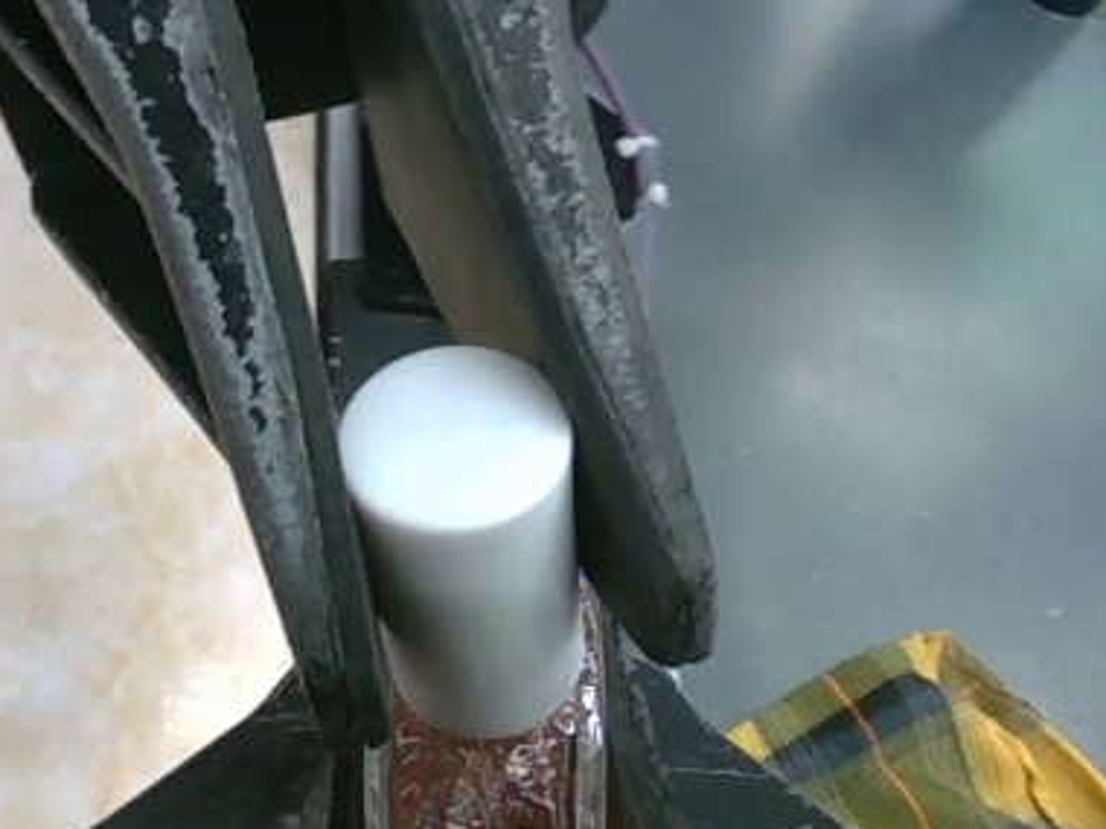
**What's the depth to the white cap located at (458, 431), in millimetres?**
Looks like 83 mm.

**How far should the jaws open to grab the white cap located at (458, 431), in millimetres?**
Close to 14 mm.

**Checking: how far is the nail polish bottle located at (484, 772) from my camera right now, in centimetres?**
It's 10.6 cm away.

